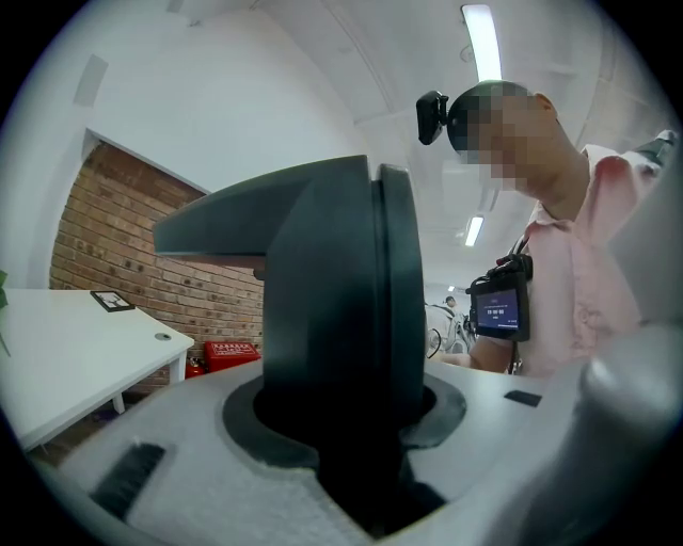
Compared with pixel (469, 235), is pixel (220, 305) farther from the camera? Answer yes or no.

No

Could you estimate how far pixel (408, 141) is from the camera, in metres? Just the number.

1.63

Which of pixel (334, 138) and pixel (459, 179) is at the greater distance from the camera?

pixel (459, 179)

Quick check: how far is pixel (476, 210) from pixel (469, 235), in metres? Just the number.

0.86

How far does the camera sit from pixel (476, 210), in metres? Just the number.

1.94

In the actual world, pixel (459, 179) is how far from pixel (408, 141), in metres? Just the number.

0.80

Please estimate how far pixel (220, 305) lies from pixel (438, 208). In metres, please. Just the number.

3.27

